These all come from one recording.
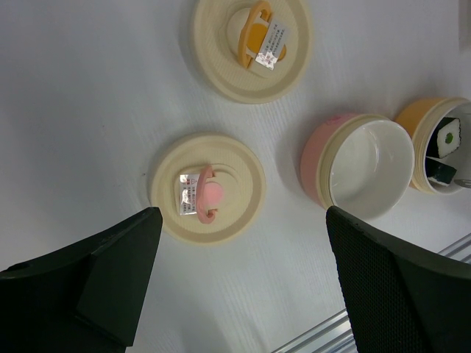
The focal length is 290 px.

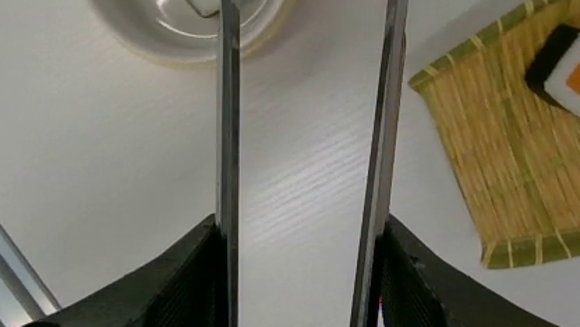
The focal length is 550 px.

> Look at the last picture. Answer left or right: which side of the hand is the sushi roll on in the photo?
Right.
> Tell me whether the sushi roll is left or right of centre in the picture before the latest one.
Right.
